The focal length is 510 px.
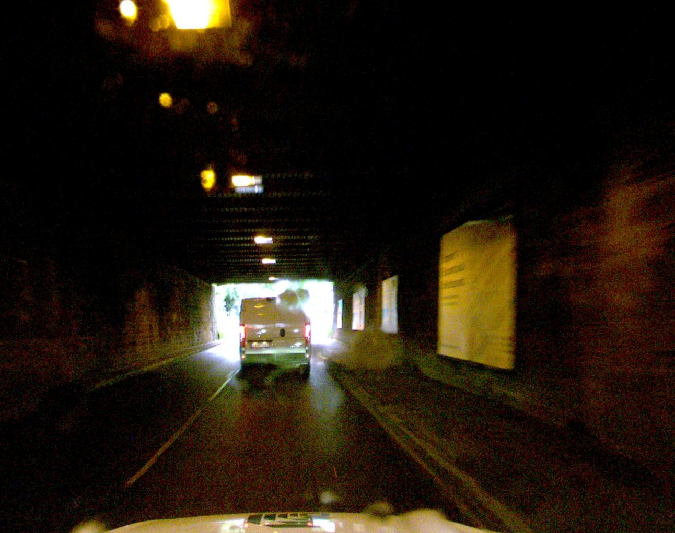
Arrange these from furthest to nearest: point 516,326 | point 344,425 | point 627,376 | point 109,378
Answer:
point 109,378
point 516,326
point 344,425
point 627,376

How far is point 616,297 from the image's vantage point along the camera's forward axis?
5.55 metres

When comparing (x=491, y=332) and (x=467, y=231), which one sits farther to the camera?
(x=467, y=231)

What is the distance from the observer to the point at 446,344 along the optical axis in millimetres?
10727

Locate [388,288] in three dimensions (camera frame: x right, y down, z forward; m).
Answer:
(1.56, 0.77, 16.97)

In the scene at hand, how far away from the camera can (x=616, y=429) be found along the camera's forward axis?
535cm

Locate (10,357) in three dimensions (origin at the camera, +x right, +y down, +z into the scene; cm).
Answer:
(-618, 168, 877)

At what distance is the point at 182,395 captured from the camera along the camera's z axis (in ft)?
32.9

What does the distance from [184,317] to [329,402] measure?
58.0 ft

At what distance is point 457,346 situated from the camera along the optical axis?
10079mm

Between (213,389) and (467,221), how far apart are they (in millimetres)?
6340

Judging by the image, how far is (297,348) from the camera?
13.6 metres

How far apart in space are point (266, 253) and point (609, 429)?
1831cm

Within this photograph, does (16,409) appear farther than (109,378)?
No

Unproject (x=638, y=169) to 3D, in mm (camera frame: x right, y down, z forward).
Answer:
(2865, -894, 5425)

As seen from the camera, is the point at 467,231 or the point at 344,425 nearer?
the point at 344,425

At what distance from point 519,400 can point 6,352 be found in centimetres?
882

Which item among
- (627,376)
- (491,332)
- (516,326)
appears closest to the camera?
(627,376)

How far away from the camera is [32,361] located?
9.57 metres

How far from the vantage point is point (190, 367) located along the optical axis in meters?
16.3

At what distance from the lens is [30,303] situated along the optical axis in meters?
9.73

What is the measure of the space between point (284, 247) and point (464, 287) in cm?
1223

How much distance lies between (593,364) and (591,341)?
25 cm
